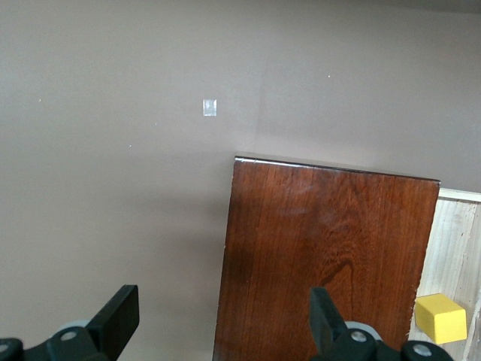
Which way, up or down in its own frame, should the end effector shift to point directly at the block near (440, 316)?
It's down in the gripper's frame.
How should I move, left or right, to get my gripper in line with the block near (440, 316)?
Right, as far as I can tell.
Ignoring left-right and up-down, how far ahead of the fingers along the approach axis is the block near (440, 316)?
Roughly 0.251 metres ahead of the tips.
